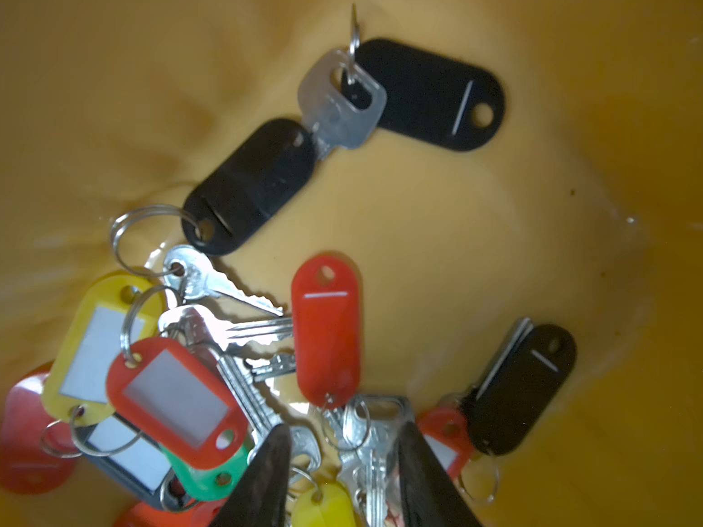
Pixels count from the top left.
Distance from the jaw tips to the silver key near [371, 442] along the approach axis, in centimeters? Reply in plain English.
That'd be 0.7 centimetres.
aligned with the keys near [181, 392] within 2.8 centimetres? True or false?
false
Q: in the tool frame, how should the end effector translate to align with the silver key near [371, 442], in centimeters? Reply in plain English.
Approximately 0.9 centimetres right and 1.5 centimetres down.
